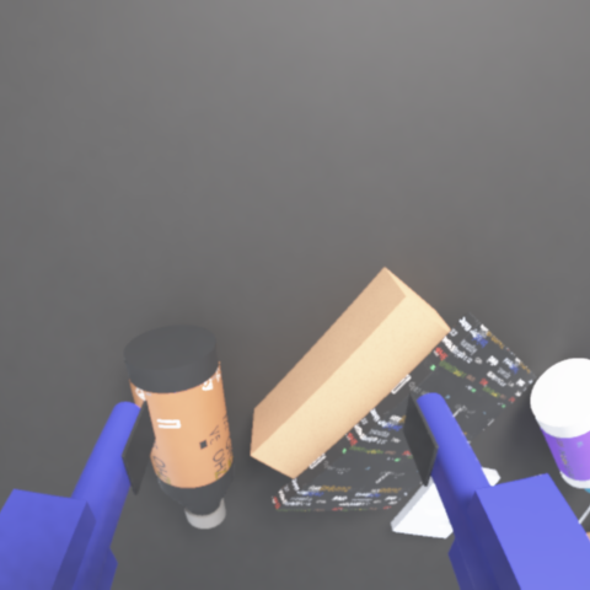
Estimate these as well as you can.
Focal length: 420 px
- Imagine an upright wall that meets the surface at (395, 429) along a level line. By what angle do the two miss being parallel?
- Approx. 65 degrees
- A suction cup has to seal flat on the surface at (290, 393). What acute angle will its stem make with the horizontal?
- Approx. 0 degrees
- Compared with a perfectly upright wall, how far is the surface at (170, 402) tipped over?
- Approx. 84 degrees
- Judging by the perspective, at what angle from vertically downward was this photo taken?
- Approx. 21 degrees
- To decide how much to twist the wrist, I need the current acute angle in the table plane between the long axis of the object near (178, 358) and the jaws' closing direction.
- Approx. 88 degrees
